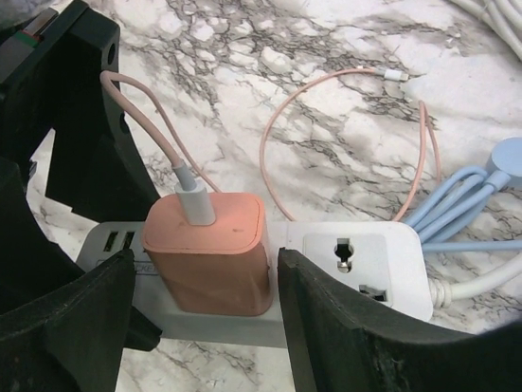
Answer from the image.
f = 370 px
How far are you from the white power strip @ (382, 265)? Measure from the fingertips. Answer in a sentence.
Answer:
I estimate 70 millimetres.
